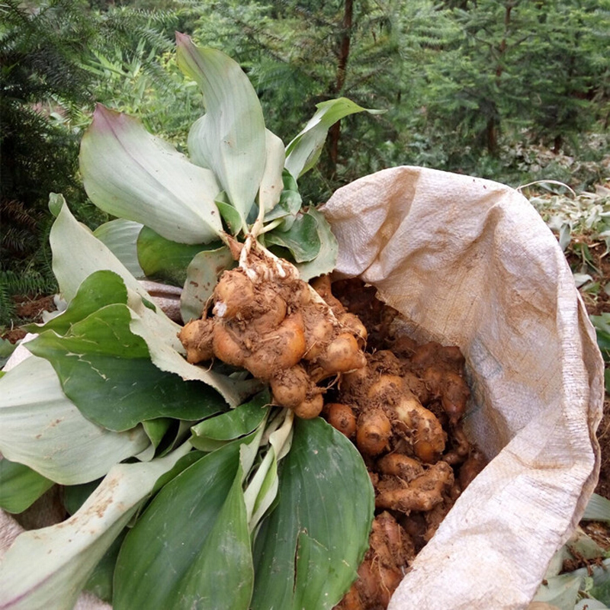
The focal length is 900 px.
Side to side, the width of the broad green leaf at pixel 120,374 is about 9.4 cm.
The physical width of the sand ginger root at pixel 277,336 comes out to 13.2 cm.
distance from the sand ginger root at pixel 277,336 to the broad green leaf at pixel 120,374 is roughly 12.6 cm
